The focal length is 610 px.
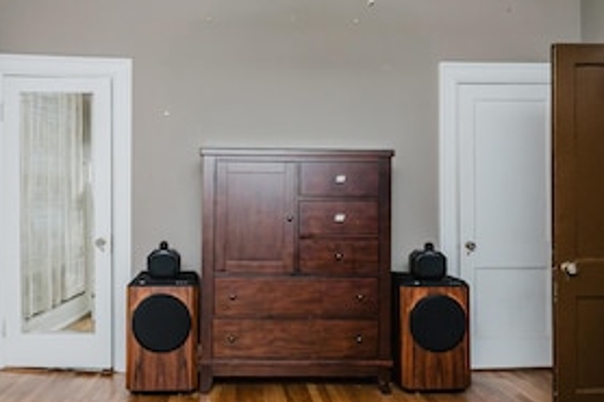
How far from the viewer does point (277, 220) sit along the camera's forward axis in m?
3.68

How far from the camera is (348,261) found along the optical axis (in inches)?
146

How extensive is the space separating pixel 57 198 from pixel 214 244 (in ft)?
3.99

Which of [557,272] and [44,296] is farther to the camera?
[44,296]

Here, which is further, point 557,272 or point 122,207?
point 122,207

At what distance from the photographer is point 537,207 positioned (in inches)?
171

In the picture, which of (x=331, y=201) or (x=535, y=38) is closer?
(x=331, y=201)

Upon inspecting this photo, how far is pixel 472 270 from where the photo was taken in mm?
4292

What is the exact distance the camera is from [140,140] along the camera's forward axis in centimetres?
405

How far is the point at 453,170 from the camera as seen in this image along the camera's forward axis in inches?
168

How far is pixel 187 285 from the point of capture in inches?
142

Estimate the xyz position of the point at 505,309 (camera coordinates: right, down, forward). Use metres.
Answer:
(1.38, 0.75, 4.32)

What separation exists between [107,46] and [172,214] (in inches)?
47.0

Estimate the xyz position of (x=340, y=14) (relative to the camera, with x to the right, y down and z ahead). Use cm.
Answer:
(24, -126, 423)

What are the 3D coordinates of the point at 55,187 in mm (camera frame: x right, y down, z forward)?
(-1668, -83, 4016)

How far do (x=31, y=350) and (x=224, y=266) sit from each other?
59.7 inches

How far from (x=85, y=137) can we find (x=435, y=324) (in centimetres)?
256

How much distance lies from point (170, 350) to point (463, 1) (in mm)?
3027

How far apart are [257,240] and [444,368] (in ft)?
4.51

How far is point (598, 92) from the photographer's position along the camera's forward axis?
10.6 feet

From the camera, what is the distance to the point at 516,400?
3684mm
